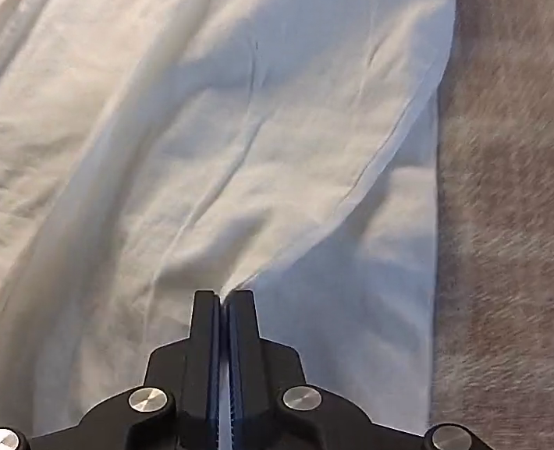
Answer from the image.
### Please compute the straight-line distance between the surface at x=519, y=274 and the surface at x=471, y=427.
1: 1.9 inches 2: 1.0 inches 3: 1.4 inches
1

### From this vantage point, how far off is the surface at x=284, y=97?
1: 3.3 inches 2: 6.8 inches
2

### Say the depth of the surface at x=519, y=274.
1: 5.4 inches 2: 3.3 inches 3: 9.0 inches
1

